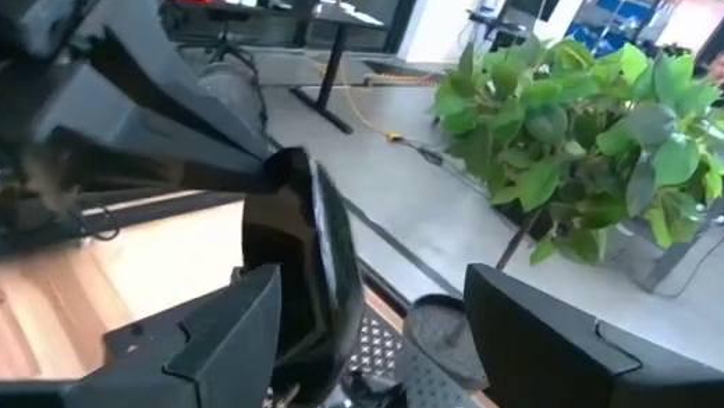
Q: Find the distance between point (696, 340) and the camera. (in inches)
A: 98.3
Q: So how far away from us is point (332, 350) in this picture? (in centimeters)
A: 14.9
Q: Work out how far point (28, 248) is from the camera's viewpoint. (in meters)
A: 0.520
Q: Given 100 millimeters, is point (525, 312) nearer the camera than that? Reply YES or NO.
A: YES
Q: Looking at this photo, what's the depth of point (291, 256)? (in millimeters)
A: 169
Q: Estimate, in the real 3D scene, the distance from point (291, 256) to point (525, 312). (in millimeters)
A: 105
